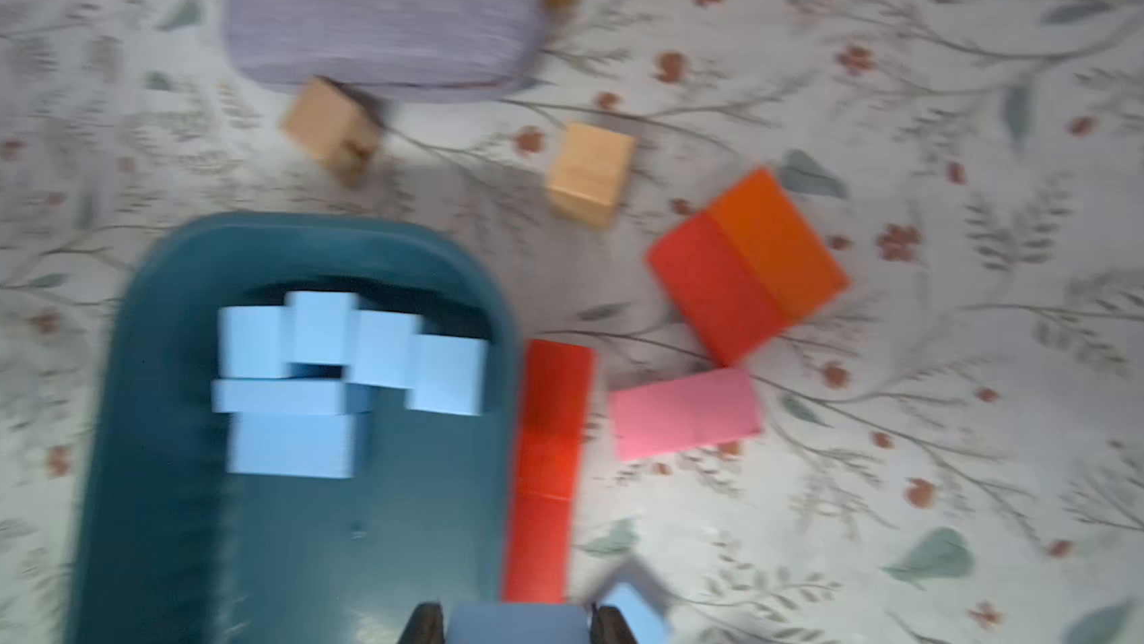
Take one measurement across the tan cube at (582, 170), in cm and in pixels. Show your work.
Real size ≈ 3.1 cm
Opposite edges: (555, 161), (624, 185)
Size in pixels = sqrt((624 - 555)^2 + (185 - 161)^2) = 73 px
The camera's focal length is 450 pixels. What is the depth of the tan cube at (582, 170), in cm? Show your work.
Depth = focal length * real size / size in pixels = 450 * 3.1 / 73 = 19.1 cm
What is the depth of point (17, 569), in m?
0.255
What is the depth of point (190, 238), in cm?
17.7
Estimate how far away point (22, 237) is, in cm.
27.0
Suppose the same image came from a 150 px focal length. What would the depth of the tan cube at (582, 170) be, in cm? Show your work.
Depth = focal length * real size / size in pixels = 150 * 3.1 / 73 = 6.4 cm
